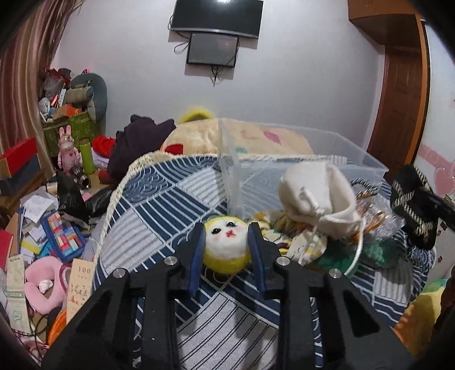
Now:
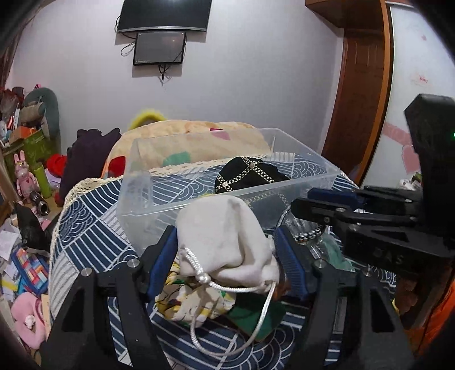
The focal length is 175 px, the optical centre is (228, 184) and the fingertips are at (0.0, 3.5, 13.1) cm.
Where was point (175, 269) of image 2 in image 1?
[265, 225]
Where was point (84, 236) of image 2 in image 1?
[158, 198]
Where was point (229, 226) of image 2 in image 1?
[326, 183]
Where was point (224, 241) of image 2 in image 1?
[324, 192]
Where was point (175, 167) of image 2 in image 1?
[245, 155]
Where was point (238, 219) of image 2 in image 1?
[331, 179]
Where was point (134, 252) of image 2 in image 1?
[218, 215]
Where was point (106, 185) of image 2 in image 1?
[180, 158]
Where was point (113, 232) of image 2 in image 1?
[193, 196]
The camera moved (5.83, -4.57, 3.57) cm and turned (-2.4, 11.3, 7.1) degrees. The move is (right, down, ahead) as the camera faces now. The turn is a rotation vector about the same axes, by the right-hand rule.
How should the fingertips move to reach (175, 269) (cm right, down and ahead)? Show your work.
In image 1: (265, 225)
Lens distortion: too large to triangulate
Depth ≈ 14.4 cm
Right of the camera ≈ -4.9 cm
Down from the camera ≈ 7.9 cm
From the fingertips = (right, down, depth) − fingertips = (-4.9, 7.9, 14.4) − (0.0, 3.5, 13.1) = (-4.9, 4.4, 1.3) cm
Is that point where the fingertips would close? no
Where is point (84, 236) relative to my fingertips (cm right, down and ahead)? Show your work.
In image 1: (158, 198)
Lens distortion: too large to triangulate
Depth ≈ 16.7 cm
Right of the camera ≈ -19.3 cm
Down from the camera ≈ 7.0 cm
From the fingertips = (right, down, depth) − fingertips = (-19.3, 7.0, 16.7) − (0.0, 3.5, 13.1) = (-19.3, 3.5, 3.6) cm
Is that point where the fingertips would close? no
